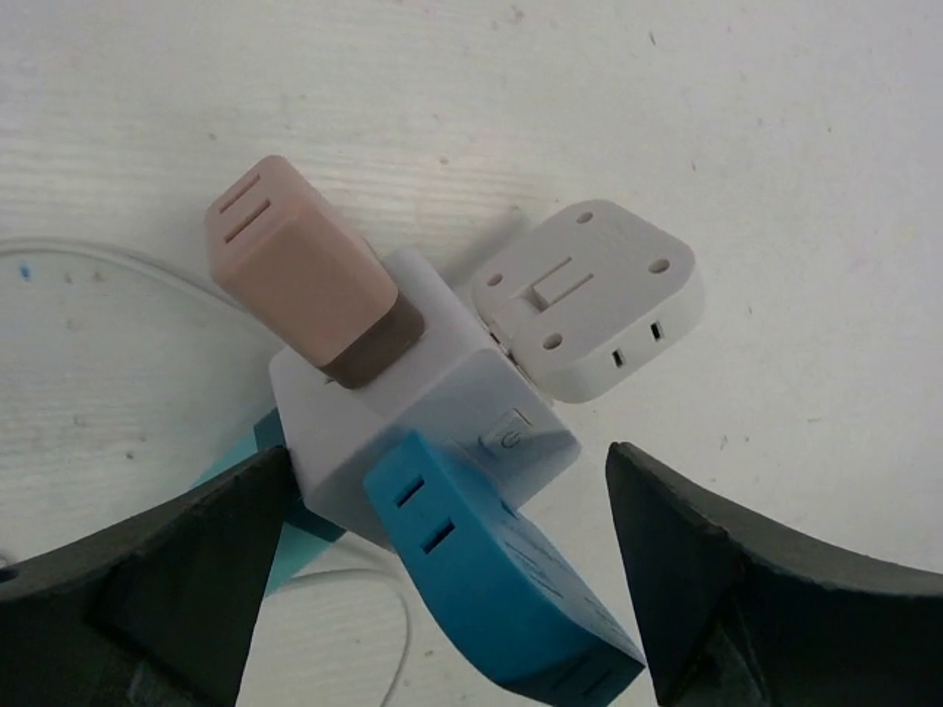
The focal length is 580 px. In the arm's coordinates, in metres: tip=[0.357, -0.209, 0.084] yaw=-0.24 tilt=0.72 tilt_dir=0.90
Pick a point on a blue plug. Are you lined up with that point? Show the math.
Blue plug: at (506, 597)
Spot straight below the gripper: (449, 453)
Offset right in the image ≈ -0.006 m (as if seen from straight overhead; perspective puts the point's pixel right of the landing spot)
Offset up in the image ≈ -0.008 m
Image right, in the arm's axes = (cos(yaw), sin(yaw)) = (cos(-0.24), sin(-0.24)) = (0.971, -0.238)
Image up, in the arm's axes = (-sin(yaw), cos(yaw)) = (0.238, 0.971)
Move = offset right × image right + offset up × image up = -0.006 × (0.971, -0.238) + (-0.008) × (0.238, 0.971) = (-0.008, -0.006) m
New position = tip + move = (0.357, -0.209) + (-0.008, -0.006) = (0.349, -0.215) m
Length of the move = √((-0.008)² + (-0.006)²) = 0.010 m
Lined up (within 0.02 m)? 0.010 < 0.02, so yes
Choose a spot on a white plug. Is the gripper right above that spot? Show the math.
White plug: at (597, 290)
Spot straight below the gripper: (449, 453)
Offset right in the image ≈ 0.044 m
Offset up in the image ≈ 0.041 m
Image right, in the arm's axes = (cos(yaw), sin(yaw)) = (cos(-0.24), sin(-0.24)) = (0.971, -0.238)
Image up, in the arm's axes = (-sin(yaw), cos(yaw)) = (0.238, 0.971)
Move = offset right × image right + offset up × image up = 0.044 × (0.971, -0.238) + 0.041 × (0.238, 0.971) = (0.052, 0.029) m
New position = tip + move = (0.357, -0.209) + (0.052, 0.029) = (0.409, -0.180) m
Length of the move = √(0.052² + 0.029²) = 0.060 m
Lined up (within 0.02 m)? 0.060 ≥ 0.02, so no
